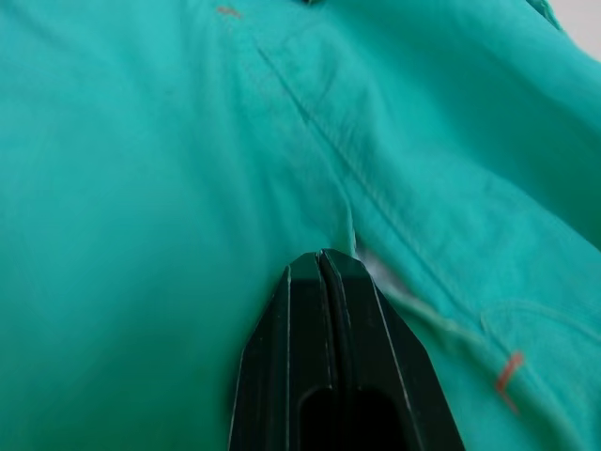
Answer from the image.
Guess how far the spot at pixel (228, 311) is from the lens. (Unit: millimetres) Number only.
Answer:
90
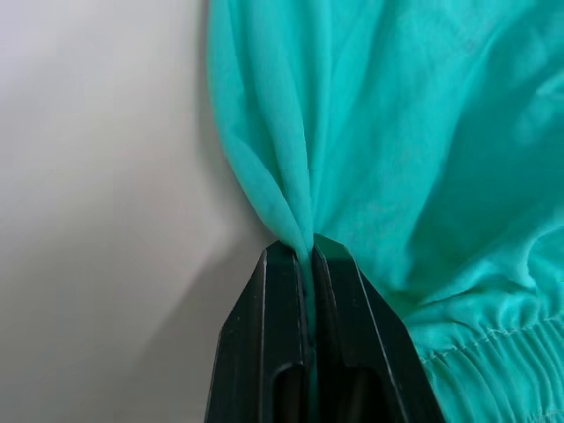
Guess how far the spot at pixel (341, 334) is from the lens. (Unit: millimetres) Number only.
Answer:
61
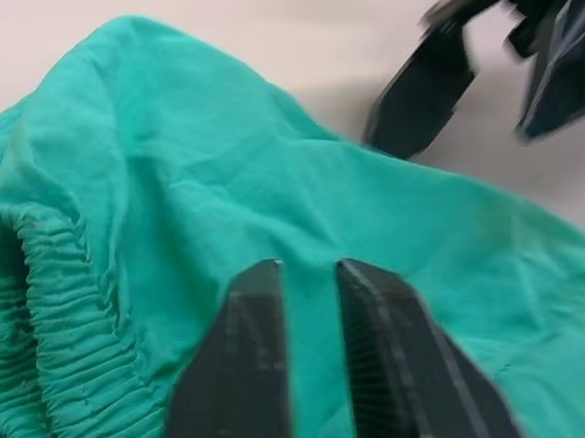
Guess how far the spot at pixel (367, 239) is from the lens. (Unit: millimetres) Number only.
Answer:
173
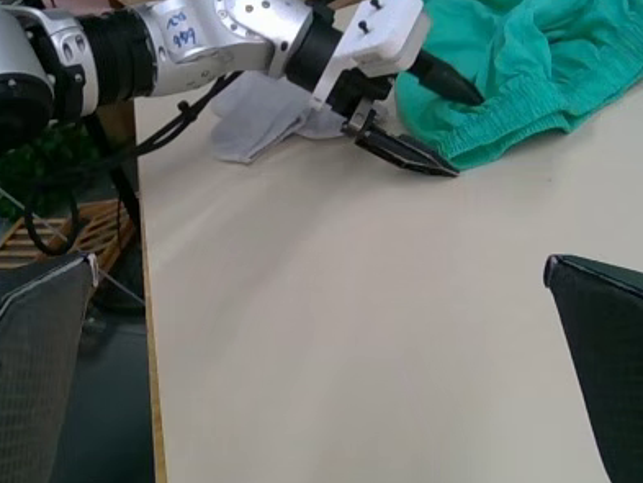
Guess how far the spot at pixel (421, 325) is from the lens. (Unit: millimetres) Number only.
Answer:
345
